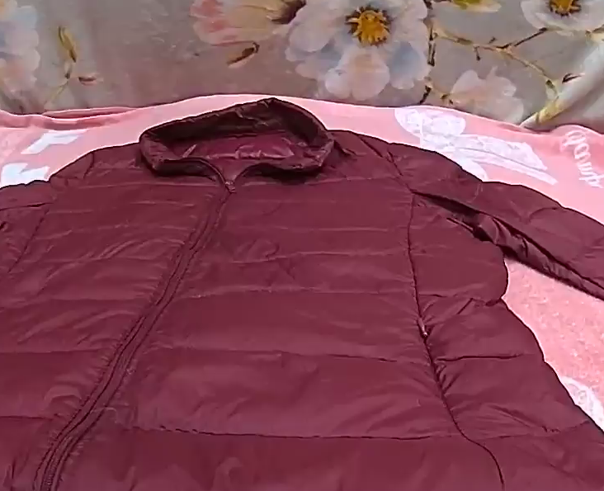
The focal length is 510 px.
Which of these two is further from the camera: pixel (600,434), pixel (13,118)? That's pixel (13,118).
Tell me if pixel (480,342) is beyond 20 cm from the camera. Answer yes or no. Yes
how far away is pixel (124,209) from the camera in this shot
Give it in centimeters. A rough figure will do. That's 50 cm.
